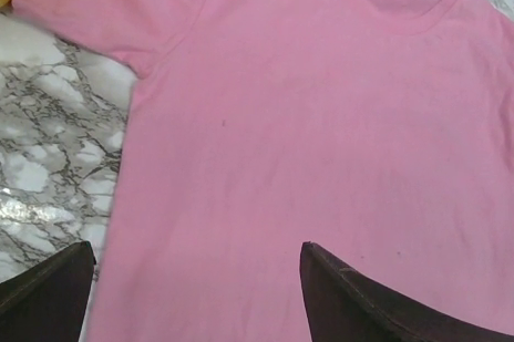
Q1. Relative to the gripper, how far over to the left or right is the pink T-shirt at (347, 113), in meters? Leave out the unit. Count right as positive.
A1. +0.135

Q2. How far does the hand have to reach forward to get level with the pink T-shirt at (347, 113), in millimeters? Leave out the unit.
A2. 249

